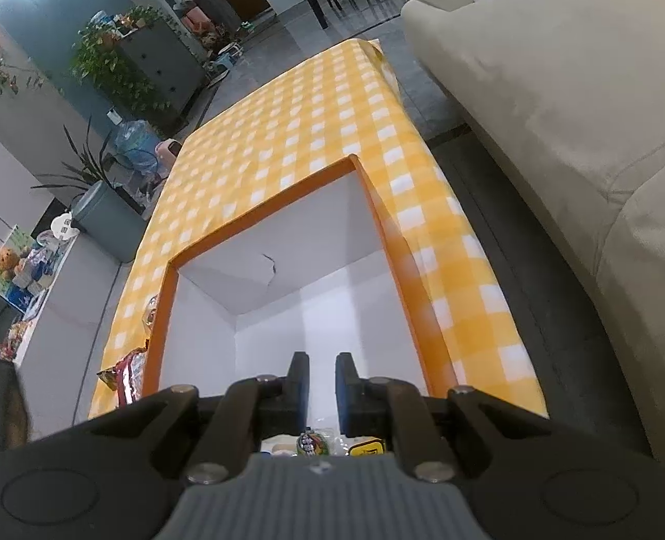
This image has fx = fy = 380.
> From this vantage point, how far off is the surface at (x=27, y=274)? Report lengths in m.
1.33
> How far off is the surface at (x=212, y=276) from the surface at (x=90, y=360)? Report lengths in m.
1.41
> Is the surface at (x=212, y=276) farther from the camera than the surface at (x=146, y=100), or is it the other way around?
surface at (x=146, y=100)
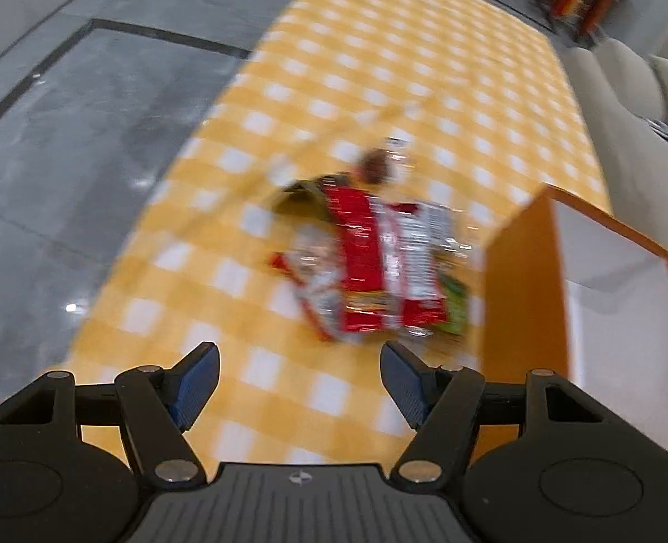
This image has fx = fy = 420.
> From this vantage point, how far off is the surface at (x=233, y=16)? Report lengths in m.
1.15
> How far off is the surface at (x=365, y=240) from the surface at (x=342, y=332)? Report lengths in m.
0.07
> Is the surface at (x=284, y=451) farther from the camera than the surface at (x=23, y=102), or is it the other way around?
surface at (x=23, y=102)
